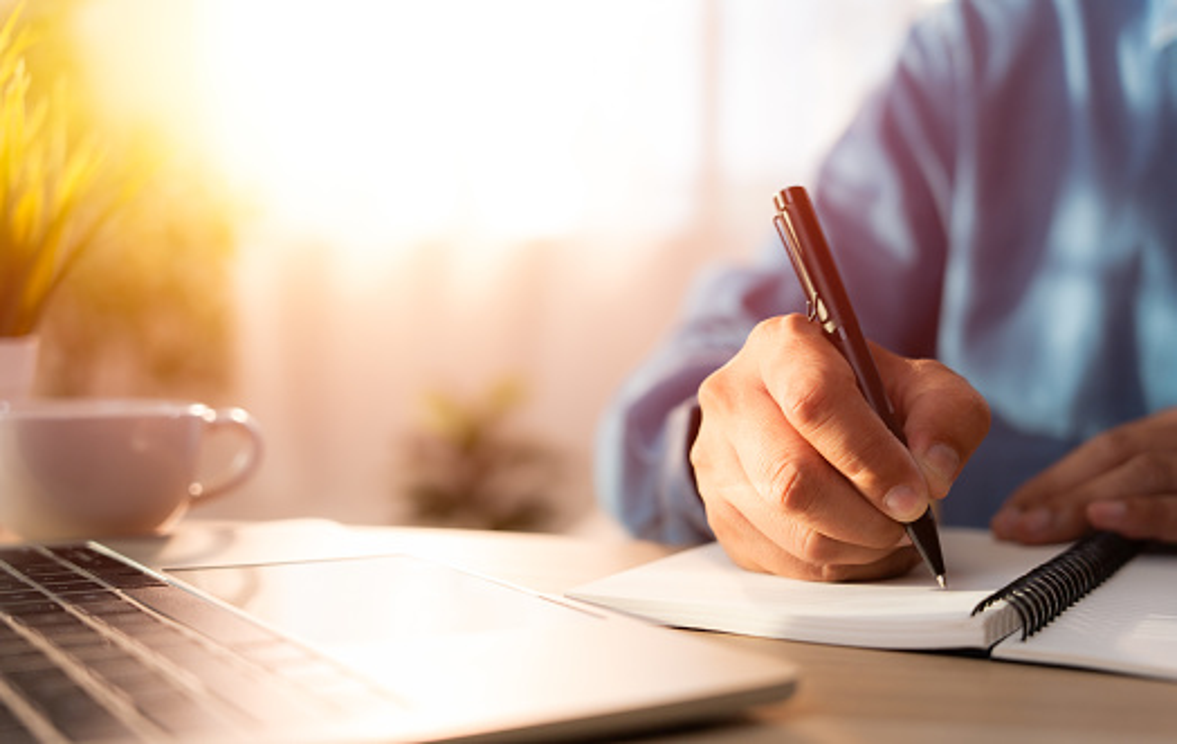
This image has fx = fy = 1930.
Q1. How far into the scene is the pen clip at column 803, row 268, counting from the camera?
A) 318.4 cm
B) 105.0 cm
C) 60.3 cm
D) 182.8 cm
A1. C

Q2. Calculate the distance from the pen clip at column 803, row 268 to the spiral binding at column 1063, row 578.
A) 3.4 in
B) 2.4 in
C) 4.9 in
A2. C

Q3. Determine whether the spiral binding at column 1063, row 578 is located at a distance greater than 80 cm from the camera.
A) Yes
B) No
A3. B

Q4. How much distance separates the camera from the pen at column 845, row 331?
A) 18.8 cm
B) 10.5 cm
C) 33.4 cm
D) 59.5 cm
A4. D

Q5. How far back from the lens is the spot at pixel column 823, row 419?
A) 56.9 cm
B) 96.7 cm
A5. A

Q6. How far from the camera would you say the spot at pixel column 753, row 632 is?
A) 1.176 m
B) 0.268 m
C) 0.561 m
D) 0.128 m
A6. C

